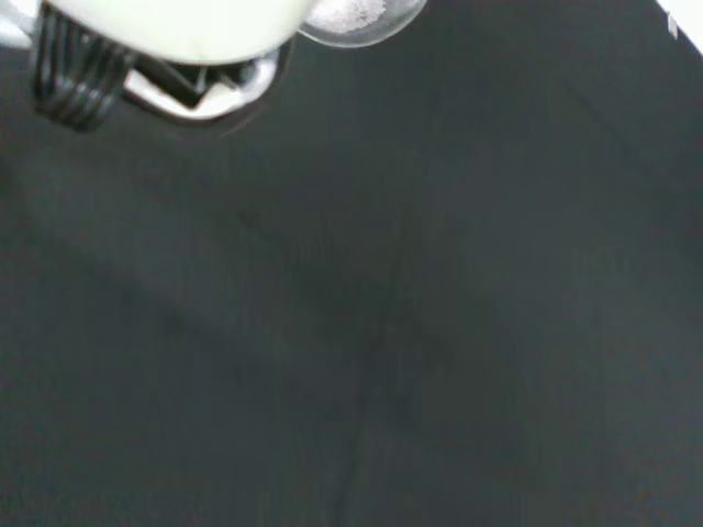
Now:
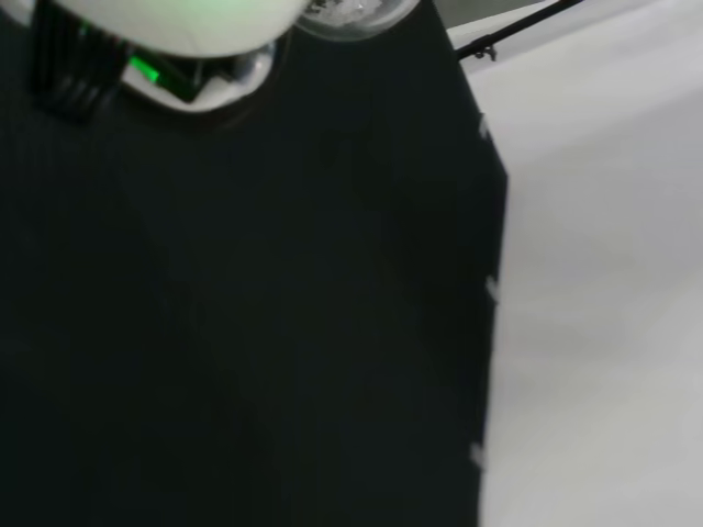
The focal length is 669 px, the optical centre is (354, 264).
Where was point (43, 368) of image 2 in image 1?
[292, 352]
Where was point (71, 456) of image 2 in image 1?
[335, 427]
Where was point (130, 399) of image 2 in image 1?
[372, 369]
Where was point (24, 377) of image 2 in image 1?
[278, 362]
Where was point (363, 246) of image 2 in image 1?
[564, 184]
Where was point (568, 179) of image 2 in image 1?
out of view
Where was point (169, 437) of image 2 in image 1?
[417, 400]
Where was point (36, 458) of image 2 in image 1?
[306, 432]
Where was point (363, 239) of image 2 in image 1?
[563, 178]
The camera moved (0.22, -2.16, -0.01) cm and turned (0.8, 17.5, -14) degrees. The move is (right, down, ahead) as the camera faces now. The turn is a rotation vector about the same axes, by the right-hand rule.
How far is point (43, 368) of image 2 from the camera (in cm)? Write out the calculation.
In image 1: (292, 352)
Lens distortion: small
With the camera's turn undone = (292, 352) rotated by (-0.8, -17.5, 14) degrees = (51, 324)
Parallax in y = 324 − 368 = -44 px
Pixels from centre = 324 − 264 = 60 px
Depth = (focal length × move down − pixels from centre × move ahead) ÷ parallax = (669 × (-2.16) − 60 × (-0.01)) ÷ (-44) = (-1445.04 − (-0.6)) ÷ (-44) = -1444.44 ÷ (-44) = 32.8 cm
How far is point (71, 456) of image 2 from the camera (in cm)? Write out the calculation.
In image 1: (335, 427)
Lens distortion: small
With the camera's turn undone = (335, 427) rotated by (-0.8, -17.5, 14) degrees = (79, 412)
Parallax in y = 412 − 456 = -44 px
Pixels from centre = 412 − 264 = 148 px
Depth = (focal length × move down − pixels from centre × move ahead) ÷ parallax = (669 × (-2.16) − 148 × (-0.01)) ÷ (-44) = (-1445.04 − (-1.48)) ÷ (-44) = -1443.56 ÷ (-44) = 32.8 cm
